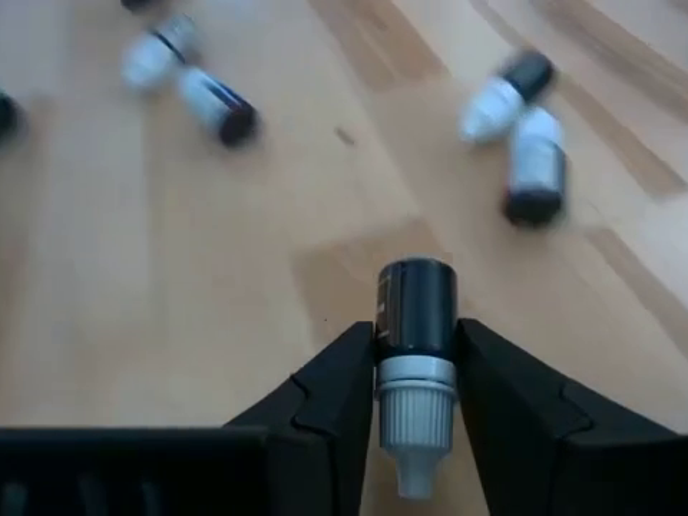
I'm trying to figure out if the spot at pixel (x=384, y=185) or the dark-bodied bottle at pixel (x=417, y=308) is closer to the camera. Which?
The dark-bodied bottle at pixel (x=417, y=308)
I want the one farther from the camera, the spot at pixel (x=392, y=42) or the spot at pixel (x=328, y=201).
The spot at pixel (x=392, y=42)
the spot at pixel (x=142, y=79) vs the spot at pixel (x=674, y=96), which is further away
The spot at pixel (x=142, y=79)
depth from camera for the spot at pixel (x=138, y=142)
Around 20.0 cm
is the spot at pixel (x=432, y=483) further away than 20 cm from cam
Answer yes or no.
No
